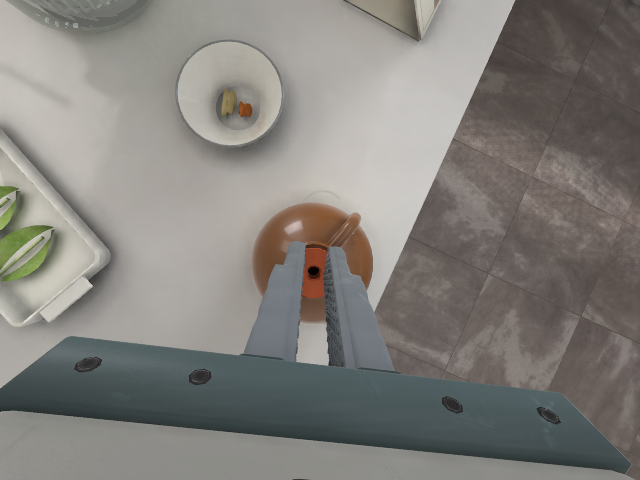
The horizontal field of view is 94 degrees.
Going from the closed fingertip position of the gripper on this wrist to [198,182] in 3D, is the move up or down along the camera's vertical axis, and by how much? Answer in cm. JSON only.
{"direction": "up", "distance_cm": 9.8}

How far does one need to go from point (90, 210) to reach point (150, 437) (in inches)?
19.17

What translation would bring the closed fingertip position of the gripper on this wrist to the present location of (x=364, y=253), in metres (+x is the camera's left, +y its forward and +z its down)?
(-0.049, 0.094, 0.000)

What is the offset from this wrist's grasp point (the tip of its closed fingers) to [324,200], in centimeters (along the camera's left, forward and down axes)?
(-1.0, 23.3, -7.3)

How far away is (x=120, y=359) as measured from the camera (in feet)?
0.22

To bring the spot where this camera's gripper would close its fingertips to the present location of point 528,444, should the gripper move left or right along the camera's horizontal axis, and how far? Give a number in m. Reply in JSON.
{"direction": "right", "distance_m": 0.048}

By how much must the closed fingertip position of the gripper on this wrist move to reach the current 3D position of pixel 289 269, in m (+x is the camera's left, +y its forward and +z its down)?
(0.012, -0.053, 0.001)

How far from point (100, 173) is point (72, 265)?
13.7cm

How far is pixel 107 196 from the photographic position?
1.402ft

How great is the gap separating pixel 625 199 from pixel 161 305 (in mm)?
1958

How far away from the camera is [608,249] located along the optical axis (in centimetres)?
140.2

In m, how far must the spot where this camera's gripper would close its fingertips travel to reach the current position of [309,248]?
0.04

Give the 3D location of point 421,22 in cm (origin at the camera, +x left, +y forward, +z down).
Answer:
(-14.3, 41.8, -30.6)

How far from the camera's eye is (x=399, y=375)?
77 millimetres

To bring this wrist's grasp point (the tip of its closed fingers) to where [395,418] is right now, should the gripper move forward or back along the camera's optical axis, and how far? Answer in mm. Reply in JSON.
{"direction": "back", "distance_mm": 144}

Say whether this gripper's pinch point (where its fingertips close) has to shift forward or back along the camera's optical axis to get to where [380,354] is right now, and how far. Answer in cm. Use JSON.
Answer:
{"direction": "back", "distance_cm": 10.8}

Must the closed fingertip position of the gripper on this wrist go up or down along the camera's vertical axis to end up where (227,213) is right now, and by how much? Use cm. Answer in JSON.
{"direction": "up", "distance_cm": 5.3}

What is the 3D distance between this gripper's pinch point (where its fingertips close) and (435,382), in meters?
0.14

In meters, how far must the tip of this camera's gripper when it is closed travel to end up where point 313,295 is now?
0.04

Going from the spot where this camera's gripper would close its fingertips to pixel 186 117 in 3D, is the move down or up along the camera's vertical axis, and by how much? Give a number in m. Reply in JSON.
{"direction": "up", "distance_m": 0.173}
